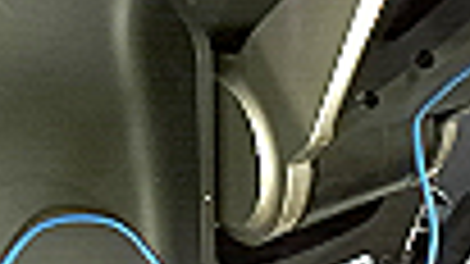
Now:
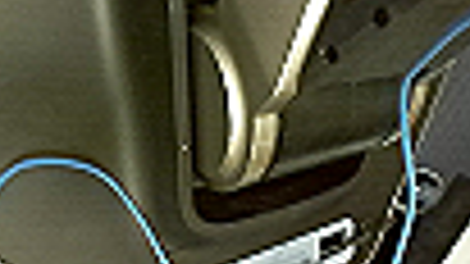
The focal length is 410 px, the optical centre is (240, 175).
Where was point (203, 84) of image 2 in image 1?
[229, 132]
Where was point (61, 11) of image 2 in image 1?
[81, 59]
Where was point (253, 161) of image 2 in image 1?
[284, 214]
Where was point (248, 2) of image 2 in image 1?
[283, 54]
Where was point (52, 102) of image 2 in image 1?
[70, 154]
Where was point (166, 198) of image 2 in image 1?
[187, 247]
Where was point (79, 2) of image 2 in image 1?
[100, 49]
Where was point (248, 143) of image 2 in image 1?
[279, 198]
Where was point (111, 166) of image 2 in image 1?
[130, 216]
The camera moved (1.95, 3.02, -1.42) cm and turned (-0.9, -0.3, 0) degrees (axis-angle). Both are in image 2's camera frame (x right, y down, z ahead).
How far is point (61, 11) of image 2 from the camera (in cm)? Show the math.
In image 1: (81, 59)
Lens distortion: small
Without the rotation = (81, 59) rotated by (0.9, 0.3, 0) degrees = (83, 52)
Disparity in y = 52 - 11 = 41 px
Pixels from centre = 52 - 175 = -123 px
Depth = (focal length · move down - pixels from centre · move ahead) / disparity = (410 · 3.02 - (-123) · (-1.42)) / 41 = (1238.2 - 174.66) / 41 = 1063.54 / 41 = 25.9 cm
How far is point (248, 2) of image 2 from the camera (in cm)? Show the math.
In image 1: (283, 54)
Lens distortion: small
Without the rotation = (283, 54) rotated by (0.9, 0.3, 0) degrees = (285, 47)
Disparity in y = 47 - 2 = 45 px
Pixels from centre = 47 - 175 = -128 px
Depth = (focal length · move down - pixels from centre · move ahead) / disparity = (410 · 3.02 - (-128) · (-1.42)) / 45 = (1238.2 - 181.76) / 45 = 1056.44 / 45 = 23.5 cm
